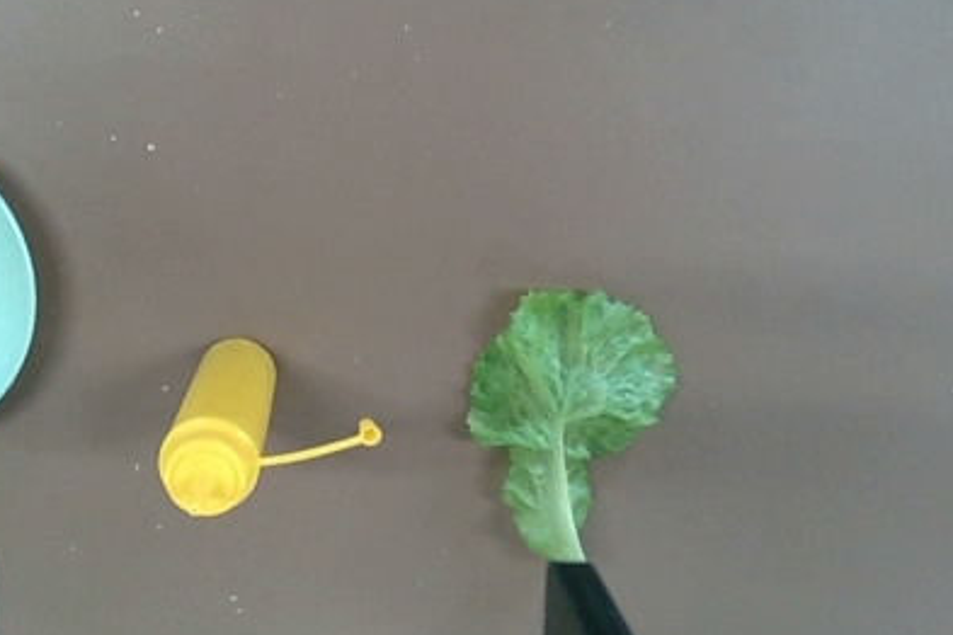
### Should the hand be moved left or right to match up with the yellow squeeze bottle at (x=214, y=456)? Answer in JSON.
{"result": "left"}

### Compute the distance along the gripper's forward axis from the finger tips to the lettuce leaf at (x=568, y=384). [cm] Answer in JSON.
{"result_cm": 38.6}

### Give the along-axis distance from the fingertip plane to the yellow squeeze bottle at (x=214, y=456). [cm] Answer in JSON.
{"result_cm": 25.6}

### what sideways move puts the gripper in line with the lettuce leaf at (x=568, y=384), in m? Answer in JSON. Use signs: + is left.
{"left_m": -0.150}

